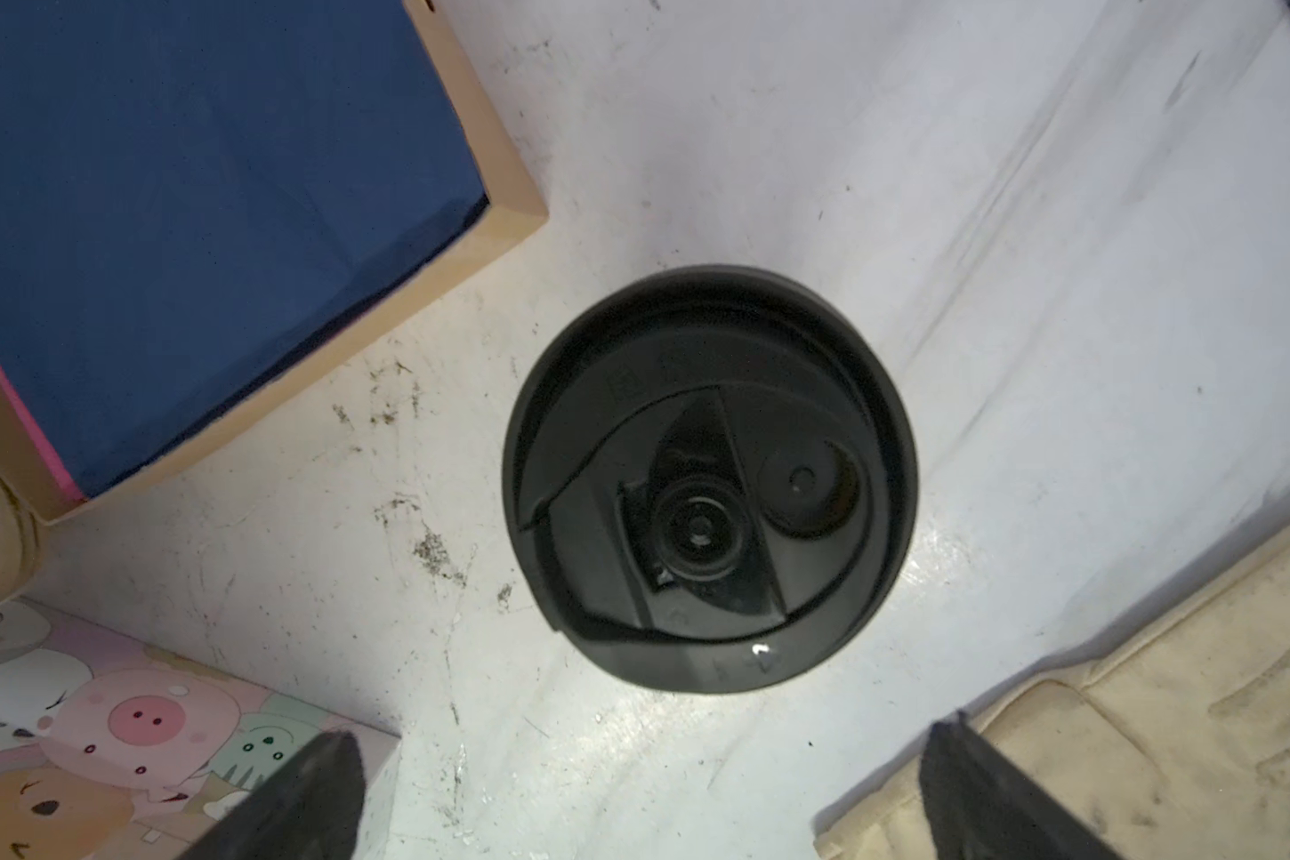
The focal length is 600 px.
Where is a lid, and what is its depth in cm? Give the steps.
Position in the image: (713, 471)
Edge pixels: (626, 288), (792, 675)
Span in pixels = sqrt((792 - 626)^2 + (675 - 288)^2) = 421 px
Actual span ≈ 8.0 cm
Depth = focal length * actual span / span in pixels = 600 * 8.0 / 421 = 11.4 cm
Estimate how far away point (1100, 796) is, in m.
0.234
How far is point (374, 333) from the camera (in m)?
0.230
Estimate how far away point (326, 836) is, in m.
0.086
